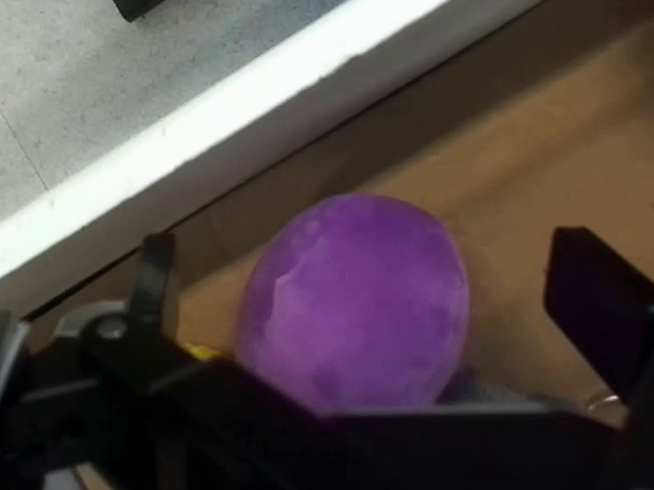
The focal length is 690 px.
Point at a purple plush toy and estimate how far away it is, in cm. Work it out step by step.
Position in the image: (360, 301)
Opposite edges: (244, 287), (467, 323)
Span in the image = √((467 − 244)² + (323 − 287)²) = 226 px
Real span ≈ 5.4 cm
Depth = focal length × real span / span in the image = 690 × 5.4 / 226 = 16.5 cm
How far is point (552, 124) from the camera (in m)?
0.204
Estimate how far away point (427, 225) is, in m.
0.166
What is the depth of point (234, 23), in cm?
70.3
